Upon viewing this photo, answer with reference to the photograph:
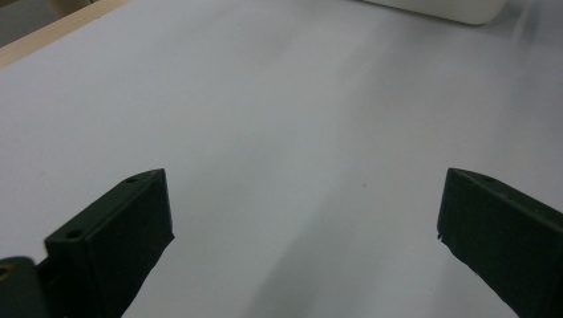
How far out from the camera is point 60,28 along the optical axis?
0.36 m

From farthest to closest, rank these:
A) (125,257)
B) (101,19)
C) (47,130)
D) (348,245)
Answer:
1. (101,19)
2. (47,130)
3. (348,245)
4. (125,257)

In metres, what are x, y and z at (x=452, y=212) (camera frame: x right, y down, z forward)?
(0.053, 0.017, 0.089)

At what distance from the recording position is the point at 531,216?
64mm

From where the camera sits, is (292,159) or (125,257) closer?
(125,257)

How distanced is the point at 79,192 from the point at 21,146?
7.4cm

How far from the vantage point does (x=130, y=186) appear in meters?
0.08

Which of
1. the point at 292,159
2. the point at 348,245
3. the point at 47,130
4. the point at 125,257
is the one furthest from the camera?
the point at 47,130

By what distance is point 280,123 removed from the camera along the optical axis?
0.22 metres

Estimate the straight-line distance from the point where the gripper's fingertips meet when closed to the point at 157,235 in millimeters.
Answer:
57

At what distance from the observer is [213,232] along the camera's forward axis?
16.9 centimetres

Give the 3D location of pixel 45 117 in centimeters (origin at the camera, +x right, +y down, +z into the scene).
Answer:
(-19.3, -3.4, 23.4)

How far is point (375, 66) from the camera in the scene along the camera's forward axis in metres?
0.26

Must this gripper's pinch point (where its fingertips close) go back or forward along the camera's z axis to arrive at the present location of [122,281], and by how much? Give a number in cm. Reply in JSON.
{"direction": "back", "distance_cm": 4.6}

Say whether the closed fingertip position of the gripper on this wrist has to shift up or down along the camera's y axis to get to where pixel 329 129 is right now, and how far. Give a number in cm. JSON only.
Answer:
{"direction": "up", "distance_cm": 3.0}

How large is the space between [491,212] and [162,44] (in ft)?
1.03

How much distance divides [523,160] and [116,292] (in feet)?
0.78

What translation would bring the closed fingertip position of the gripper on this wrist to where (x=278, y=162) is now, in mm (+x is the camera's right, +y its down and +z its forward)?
(-12, -5, 85)

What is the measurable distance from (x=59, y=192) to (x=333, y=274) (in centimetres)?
18.2

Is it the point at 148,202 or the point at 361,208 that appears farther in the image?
the point at 361,208

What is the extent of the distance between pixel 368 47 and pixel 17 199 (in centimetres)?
30.3

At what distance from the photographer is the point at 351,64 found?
263 millimetres

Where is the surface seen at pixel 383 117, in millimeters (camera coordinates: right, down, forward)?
(78, -32, 221)

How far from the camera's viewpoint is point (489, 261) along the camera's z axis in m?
0.08

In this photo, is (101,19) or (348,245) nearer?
(348,245)

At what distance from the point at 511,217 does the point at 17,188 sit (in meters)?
0.26

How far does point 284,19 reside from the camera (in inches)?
12.55
